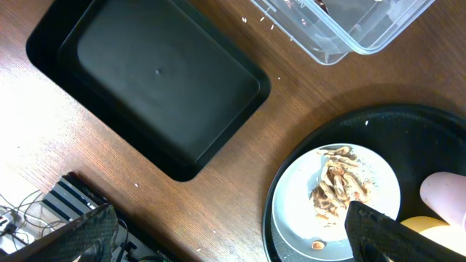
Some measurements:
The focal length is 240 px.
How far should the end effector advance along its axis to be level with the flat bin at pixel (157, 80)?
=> 26.9 cm
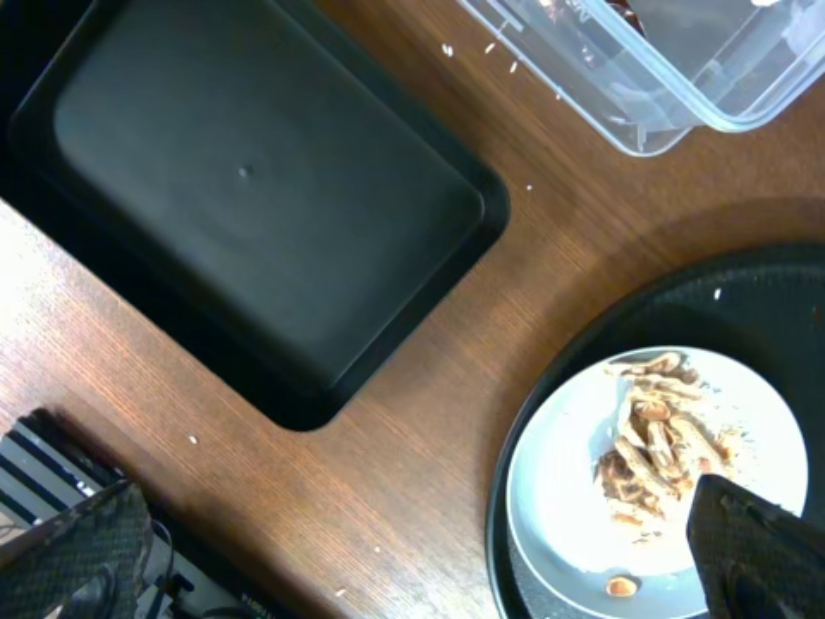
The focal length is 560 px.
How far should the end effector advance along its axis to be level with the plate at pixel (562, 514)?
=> 19.9 cm
